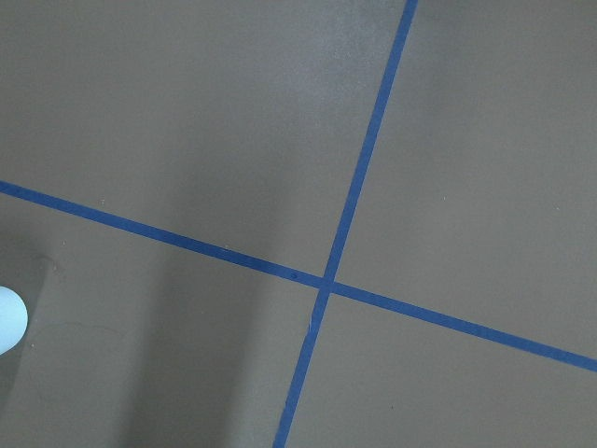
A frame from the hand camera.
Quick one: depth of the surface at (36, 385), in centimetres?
36.9 cm
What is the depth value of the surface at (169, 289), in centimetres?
37.6 cm
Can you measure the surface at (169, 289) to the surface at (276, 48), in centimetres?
23.7 cm
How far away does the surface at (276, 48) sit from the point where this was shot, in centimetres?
39.2 cm
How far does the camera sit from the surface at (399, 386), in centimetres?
37.4 cm
